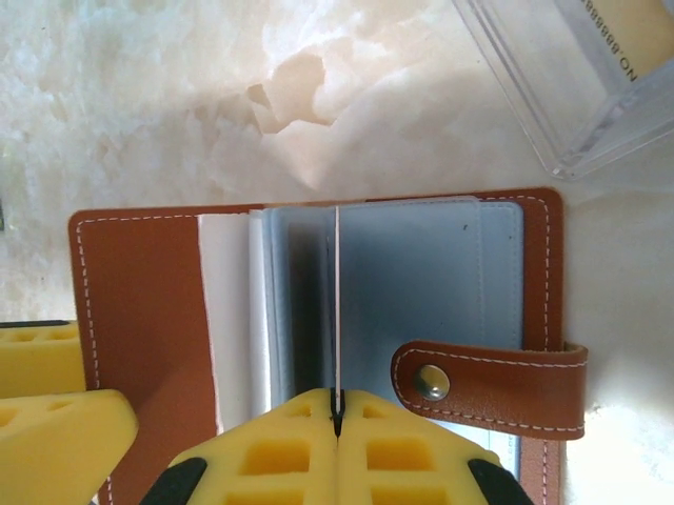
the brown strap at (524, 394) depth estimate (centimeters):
9.5
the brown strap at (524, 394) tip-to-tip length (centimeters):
4.4
